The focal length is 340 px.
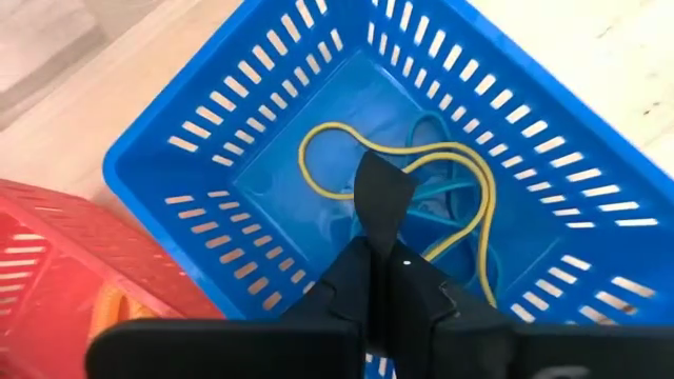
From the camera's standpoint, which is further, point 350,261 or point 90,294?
point 90,294

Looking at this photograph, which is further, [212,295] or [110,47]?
[110,47]

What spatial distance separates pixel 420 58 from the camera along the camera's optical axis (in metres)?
0.125

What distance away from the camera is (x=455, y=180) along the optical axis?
146 millimetres

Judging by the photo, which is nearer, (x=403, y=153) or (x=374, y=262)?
(x=374, y=262)

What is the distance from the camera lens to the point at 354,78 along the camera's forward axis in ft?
0.502

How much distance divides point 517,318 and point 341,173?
0.093 m

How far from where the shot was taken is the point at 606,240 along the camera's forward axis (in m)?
0.118

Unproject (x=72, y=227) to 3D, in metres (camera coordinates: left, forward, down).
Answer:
(0.094, 0.118, 0.012)

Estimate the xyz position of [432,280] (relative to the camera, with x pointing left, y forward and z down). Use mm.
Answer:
(-20, 75, 19)

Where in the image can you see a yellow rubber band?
(430, 159)

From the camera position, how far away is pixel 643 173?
0.089m

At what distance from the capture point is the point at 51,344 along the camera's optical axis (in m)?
0.167

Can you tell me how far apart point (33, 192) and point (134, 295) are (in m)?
0.066

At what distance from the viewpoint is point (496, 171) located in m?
0.143

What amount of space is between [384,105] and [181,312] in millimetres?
112

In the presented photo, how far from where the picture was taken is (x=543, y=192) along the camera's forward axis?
0.130 metres

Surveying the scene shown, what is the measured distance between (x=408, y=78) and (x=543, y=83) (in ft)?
0.202
